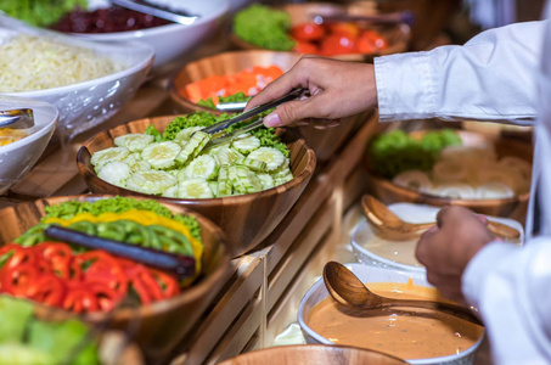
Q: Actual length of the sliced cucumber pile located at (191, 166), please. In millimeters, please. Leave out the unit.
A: 244
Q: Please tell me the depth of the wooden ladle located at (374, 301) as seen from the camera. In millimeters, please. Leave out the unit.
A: 1176
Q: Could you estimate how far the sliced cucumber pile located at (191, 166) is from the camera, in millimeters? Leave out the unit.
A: 1199
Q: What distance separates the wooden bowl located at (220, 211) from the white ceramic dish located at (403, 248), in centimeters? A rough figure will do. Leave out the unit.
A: 40
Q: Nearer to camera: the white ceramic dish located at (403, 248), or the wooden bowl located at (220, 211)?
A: wooden bowl
